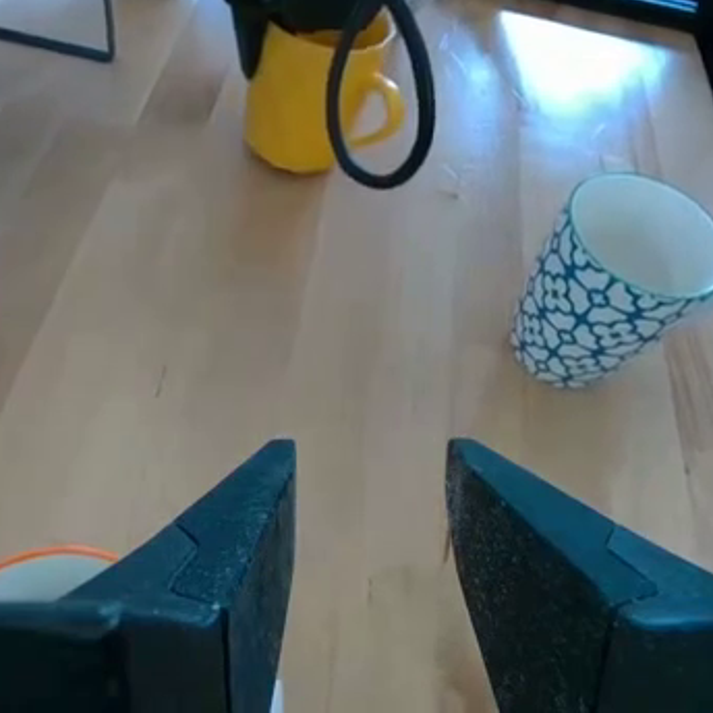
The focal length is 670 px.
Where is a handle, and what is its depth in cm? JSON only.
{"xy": [376, 83], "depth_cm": 40.7}
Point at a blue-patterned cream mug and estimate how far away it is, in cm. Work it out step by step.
Location: (635, 235)
Edge pixels: (568, 205), (654, 342)
Span in pixels = √((654 − 568)² + (342 − 205)²) = 162 px
Real span ≈ 8.3 cm
Depth = focal length × real span ÷ span in pixels = 670 × 8.3 ÷ 162 = 34.3 cm
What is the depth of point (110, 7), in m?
0.508
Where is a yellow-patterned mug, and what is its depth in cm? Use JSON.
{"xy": [284, 98], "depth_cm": 41.3}
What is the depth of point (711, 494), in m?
0.380
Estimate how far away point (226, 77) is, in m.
0.522
